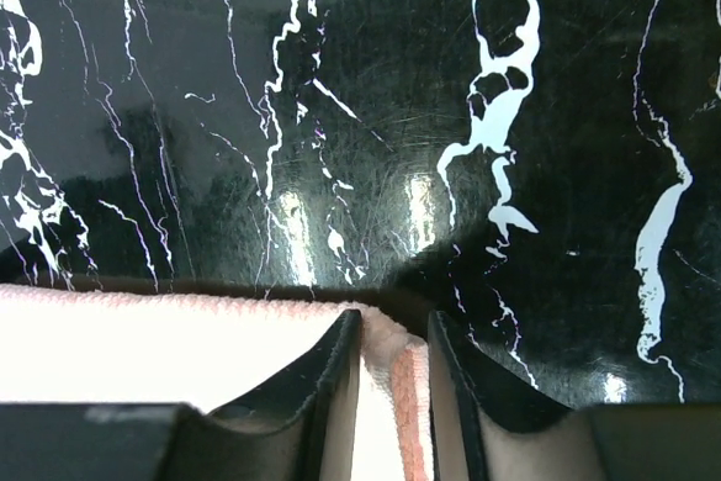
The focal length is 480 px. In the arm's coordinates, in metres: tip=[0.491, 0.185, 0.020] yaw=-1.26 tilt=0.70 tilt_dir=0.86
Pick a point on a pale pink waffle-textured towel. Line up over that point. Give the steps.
Pale pink waffle-textured towel: pixel (75, 347)
Spot straight below the gripper: (399, 317)
Gap right in the image ≈ -0.151 m
Gap up in the image ≈ -0.035 m
Image right, in the arm's axes = (cos(yaw), sin(yaw)) = (cos(-1.26), sin(-1.26)) = (0.306, -0.952)
Image up, in the arm's axes = (-sin(yaw), cos(yaw)) = (0.952, 0.306)
Move = gap right * image right + gap up * image up = -0.151 * (0.306, -0.952) + (-0.035) * (0.952, 0.306) = (-0.080, 0.133) m
Target = tip + move = (0.491, 0.185) + (-0.080, 0.133) = (0.411, 0.318) m
Length of the move = sqrt((-0.080)^2 + 0.133^2) = 0.155 m
Lined up to begin with (within 0.02 m)? 0.155 >= 0.02, so no
